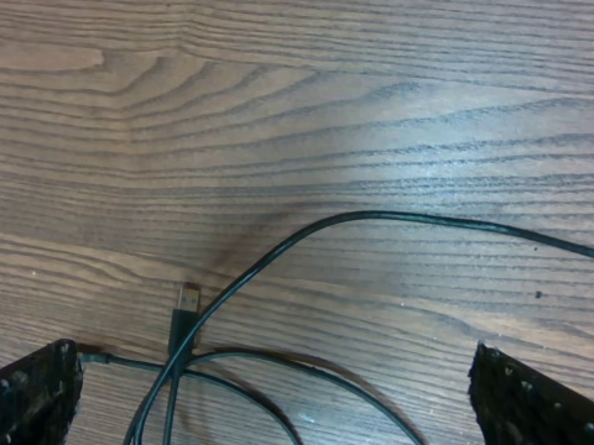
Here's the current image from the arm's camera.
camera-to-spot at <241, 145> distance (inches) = 9.2
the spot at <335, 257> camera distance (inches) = 9.2
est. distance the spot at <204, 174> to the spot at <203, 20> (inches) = 3.6
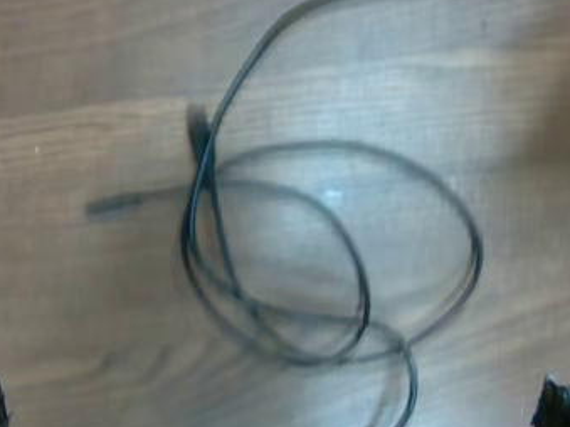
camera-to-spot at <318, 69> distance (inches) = 14.1
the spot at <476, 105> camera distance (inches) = 14.3
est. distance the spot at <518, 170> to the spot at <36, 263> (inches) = 12.8
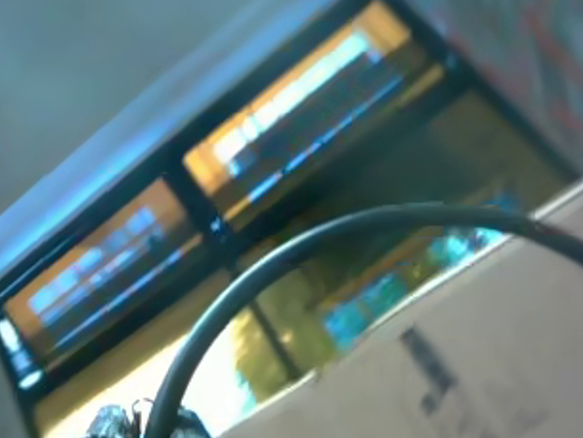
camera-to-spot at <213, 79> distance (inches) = 130.8
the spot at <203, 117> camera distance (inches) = 133.4
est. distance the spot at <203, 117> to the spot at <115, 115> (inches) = 19.4
